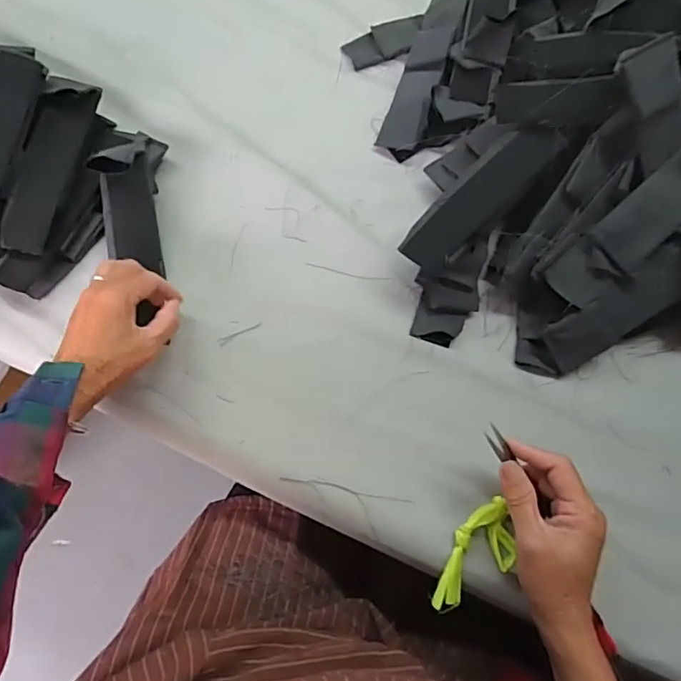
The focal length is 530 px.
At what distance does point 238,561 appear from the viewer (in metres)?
0.47

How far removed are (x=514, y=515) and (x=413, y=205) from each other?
0.949ft

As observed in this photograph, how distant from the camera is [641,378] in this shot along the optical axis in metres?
0.47

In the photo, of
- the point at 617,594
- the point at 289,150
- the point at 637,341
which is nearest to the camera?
the point at 617,594

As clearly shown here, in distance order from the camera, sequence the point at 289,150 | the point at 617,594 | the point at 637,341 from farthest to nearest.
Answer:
the point at 289,150 → the point at 637,341 → the point at 617,594

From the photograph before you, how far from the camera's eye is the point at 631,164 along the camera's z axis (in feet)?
1.45

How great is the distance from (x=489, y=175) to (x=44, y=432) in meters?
0.40

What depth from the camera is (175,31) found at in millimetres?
621

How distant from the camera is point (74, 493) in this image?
1.16 metres

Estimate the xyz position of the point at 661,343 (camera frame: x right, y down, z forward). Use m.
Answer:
(0.284, 0.002, 0.476)

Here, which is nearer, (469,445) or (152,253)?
(469,445)

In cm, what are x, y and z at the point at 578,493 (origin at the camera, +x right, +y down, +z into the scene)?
(16.9, 10.8, 38.3)

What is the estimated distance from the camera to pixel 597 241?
44.5 cm

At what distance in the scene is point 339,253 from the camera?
508 millimetres

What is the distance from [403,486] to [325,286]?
0.638 feet

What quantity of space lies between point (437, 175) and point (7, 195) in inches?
15.88

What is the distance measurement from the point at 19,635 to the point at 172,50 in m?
1.14

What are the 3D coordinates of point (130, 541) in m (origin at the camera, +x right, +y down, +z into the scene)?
(-0.480, 0.457, 1.198)

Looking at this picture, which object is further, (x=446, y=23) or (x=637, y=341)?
(x=446, y=23)

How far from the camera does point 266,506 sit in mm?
506

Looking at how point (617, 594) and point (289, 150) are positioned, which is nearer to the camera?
point (617, 594)

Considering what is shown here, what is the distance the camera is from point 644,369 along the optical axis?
47.4 centimetres

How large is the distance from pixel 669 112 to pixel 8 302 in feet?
1.97
